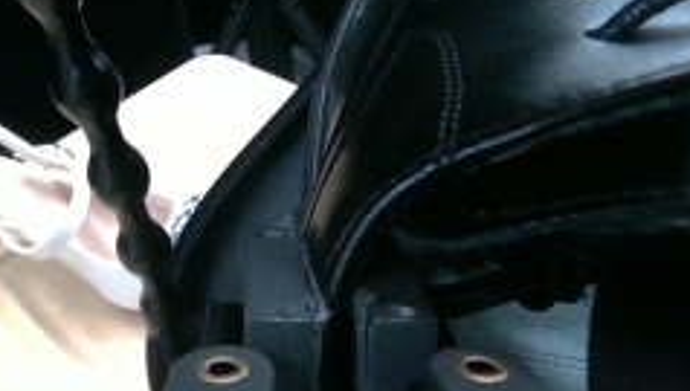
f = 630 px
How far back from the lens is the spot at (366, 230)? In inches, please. I'd say 3.6 inches.
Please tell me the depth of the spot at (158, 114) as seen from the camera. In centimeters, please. 48.1 centimeters from the camera.
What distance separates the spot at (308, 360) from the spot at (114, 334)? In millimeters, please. They're about 280 millimeters apart.
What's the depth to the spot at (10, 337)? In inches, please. Roughly 12.9 inches from the viewpoint.
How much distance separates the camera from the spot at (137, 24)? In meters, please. Somewhere near 1.203 meters.
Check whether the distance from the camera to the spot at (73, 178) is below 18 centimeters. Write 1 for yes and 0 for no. 0
